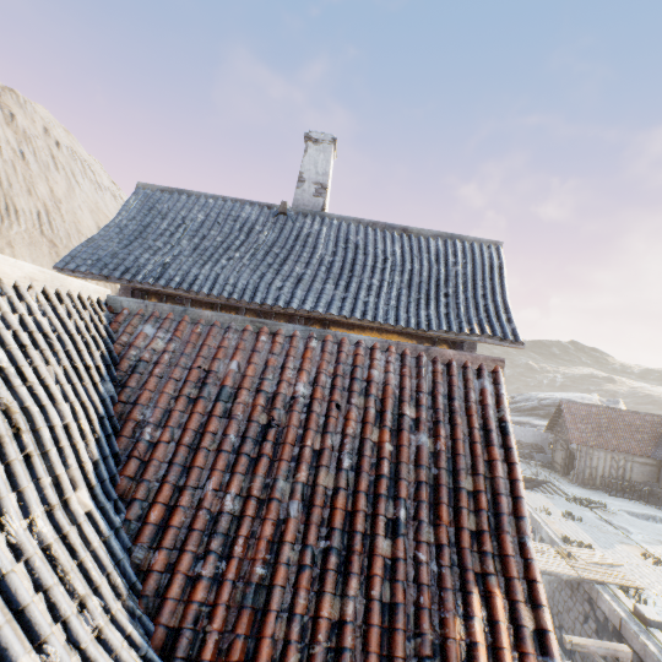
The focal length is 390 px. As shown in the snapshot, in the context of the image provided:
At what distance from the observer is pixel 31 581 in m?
2.54

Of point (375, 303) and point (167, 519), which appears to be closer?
point (167, 519)

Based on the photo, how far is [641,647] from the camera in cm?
941

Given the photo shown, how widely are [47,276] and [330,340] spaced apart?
3.30 metres

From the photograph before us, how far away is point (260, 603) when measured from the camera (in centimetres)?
323

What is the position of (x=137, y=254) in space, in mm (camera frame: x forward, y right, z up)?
(9238, -4347, 1701)

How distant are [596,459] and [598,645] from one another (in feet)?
73.3

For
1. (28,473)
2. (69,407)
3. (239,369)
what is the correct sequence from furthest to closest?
(239,369)
(69,407)
(28,473)

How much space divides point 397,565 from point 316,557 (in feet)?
2.48

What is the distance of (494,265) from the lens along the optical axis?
10.2 meters

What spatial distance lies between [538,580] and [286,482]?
8.53 feet

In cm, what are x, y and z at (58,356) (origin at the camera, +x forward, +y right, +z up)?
(401, -269, -26)

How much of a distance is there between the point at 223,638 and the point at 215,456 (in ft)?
5.32

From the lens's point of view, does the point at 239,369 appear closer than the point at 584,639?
Yes

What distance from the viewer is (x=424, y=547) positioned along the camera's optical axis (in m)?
3.61

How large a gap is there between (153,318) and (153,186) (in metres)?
7.45

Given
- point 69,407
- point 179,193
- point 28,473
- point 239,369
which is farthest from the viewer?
point 179,193

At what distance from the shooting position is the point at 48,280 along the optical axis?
4516mm

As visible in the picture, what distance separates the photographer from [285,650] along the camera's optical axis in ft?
9.79

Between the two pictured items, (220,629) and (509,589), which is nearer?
(220,629)

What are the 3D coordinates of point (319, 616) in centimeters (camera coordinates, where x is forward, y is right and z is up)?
(316, -9, -240)

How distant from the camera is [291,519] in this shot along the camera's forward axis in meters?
3.73

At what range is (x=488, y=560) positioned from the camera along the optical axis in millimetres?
3560
